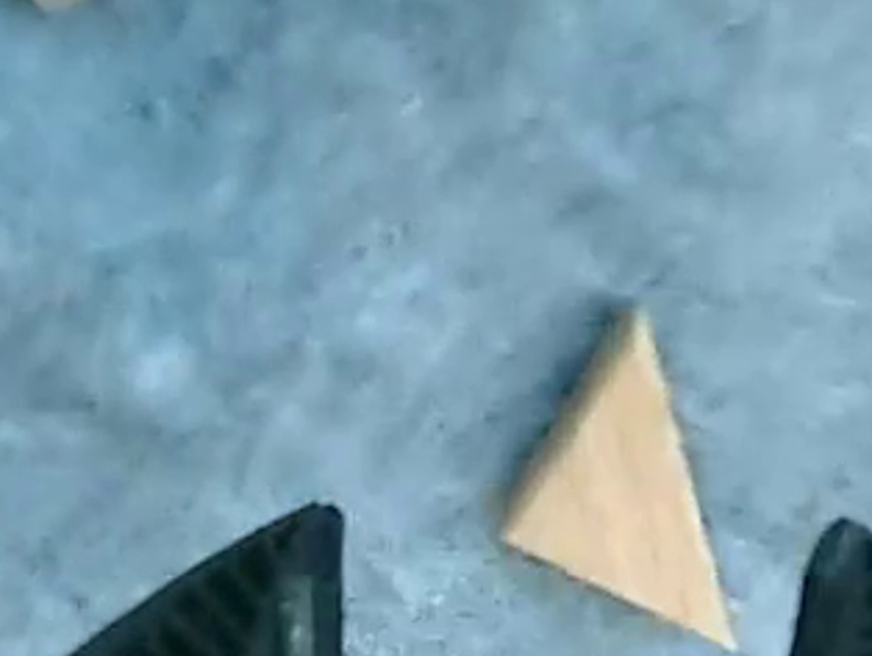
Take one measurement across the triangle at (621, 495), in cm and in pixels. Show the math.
Real size: about 2.3 cm
Endpoints: (504, 526), (689, 478)
Size in the image = sqrt((689 - 504)^2 + (526 - 478)^2) = 191 px
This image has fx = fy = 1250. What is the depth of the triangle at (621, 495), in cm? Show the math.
Depth = focal length * real size / size in the image = 1250 * 2.3 / 191 = 15.1 cm
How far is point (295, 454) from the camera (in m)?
0.155
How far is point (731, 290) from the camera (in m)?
0.151
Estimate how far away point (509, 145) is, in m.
0.145
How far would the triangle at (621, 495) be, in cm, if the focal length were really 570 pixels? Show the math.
Depth = focal length * real size / size in the image = 570 * 2.3 / 191 = 6.9 cm
